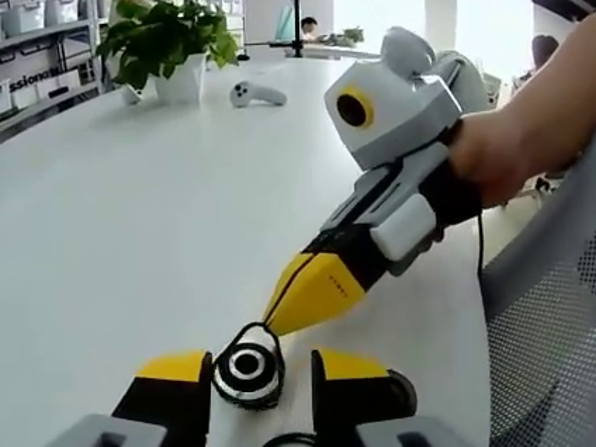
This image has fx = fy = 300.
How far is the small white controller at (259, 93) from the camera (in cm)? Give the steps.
Actual size ≈ 11.5 cm
Edges: (229, 95), (280, 92)
Apparent size = √((280 − 229)² + (95 − 92)²) = 51 px
Depth = focal length × actual size / apparent size = 300 × 11.5 / 51 = 67.6 cm
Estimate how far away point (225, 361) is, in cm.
14.8
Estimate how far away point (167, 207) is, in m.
0.31
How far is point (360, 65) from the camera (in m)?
0.16
